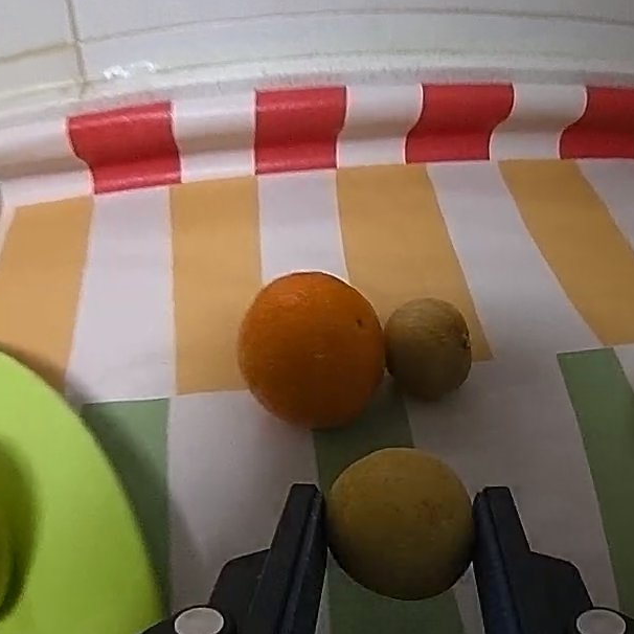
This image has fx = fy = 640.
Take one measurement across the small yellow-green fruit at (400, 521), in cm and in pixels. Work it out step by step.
Actual span ≈ 2.8 cm
Opposite edges: (400, 448), (400, 598)
Span in pixels = 598 - 448 = 150 px
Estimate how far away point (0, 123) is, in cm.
21.2
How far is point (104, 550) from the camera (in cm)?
13.0
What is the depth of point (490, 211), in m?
0.250
